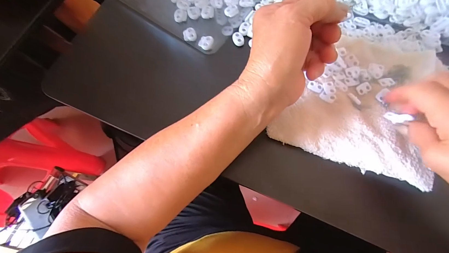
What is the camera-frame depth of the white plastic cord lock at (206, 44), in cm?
31.0
